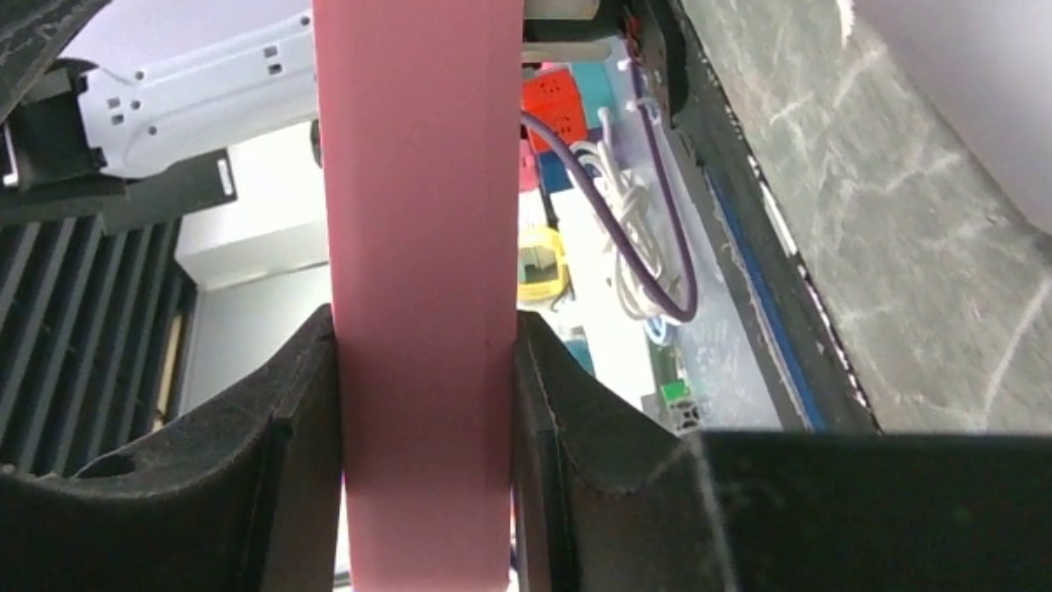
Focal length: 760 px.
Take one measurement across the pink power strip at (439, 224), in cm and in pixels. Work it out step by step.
True size ≈ 2.9 cm
Endpoints: (330, 224), (516, 224)
Size in pixels = 516 - 330 = 186 px
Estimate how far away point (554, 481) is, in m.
0.08
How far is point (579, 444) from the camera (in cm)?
7.8
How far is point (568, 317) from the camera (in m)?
3.22
